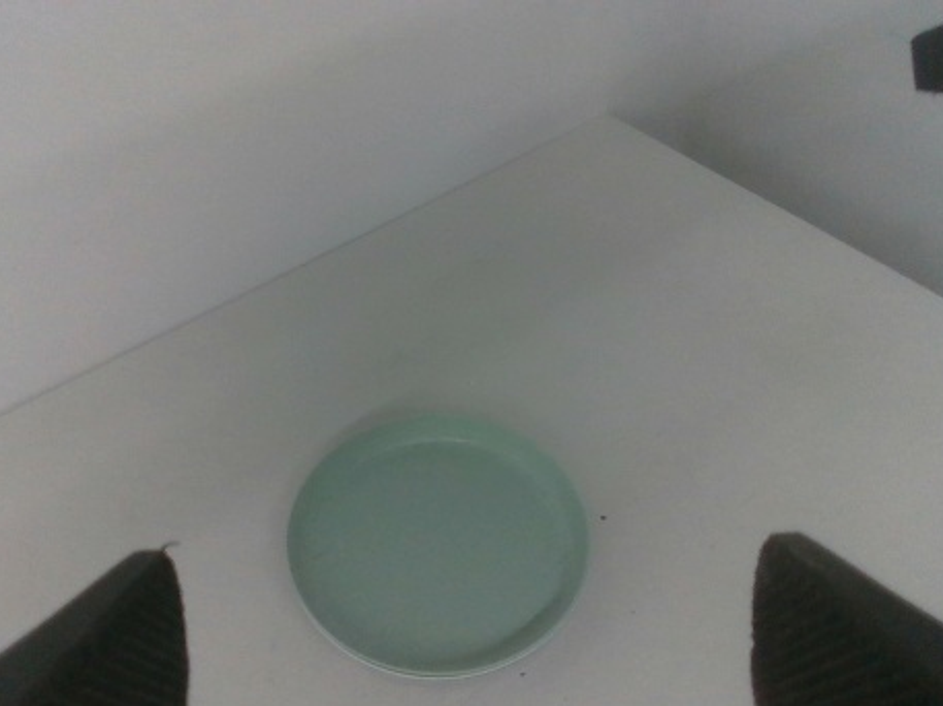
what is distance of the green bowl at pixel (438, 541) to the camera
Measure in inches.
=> 24.3in
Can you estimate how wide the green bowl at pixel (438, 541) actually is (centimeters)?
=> 19.0cm
